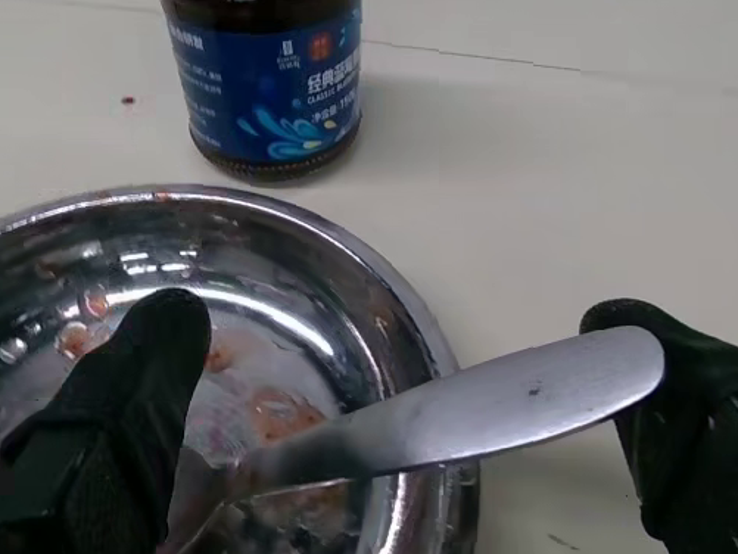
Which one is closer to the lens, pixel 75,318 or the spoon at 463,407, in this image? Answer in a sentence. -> For pixel 75,318 versus the spoon at 463,407, closer to the camera is the spoon at 463,407.
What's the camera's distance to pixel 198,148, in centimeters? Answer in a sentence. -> From the lens, pixel 198,148 is about 19.4 cm away.
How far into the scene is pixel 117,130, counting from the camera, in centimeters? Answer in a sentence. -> Measured from the camera, pixel 117,130 is 21.0 cm away.
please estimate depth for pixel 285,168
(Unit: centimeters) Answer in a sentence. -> Along the camera's viewing axis, pixel 285,168 is 18.5 cm out.
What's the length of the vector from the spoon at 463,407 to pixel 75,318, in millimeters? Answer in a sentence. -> Pixel 75,318 lies at a distance from the spoon at 463,407 of about 115 mm.
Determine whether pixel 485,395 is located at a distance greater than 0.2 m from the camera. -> No
